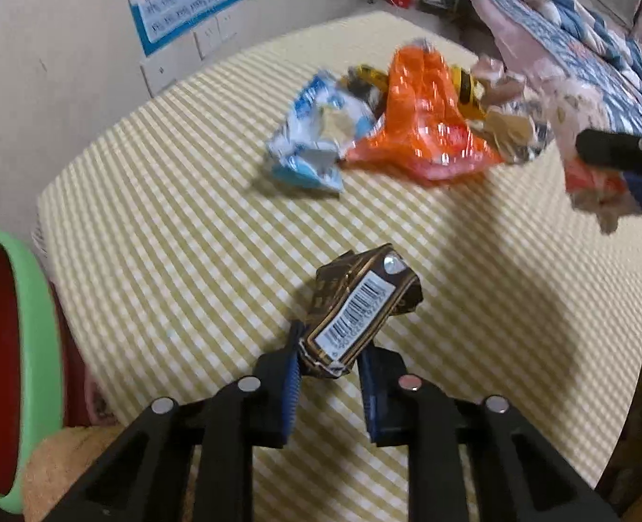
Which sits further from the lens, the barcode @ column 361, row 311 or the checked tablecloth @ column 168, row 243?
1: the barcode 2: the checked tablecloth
2
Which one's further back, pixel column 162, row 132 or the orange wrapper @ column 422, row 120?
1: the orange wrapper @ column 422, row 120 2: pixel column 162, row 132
2
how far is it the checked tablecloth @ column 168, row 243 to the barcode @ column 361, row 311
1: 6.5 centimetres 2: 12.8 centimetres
2
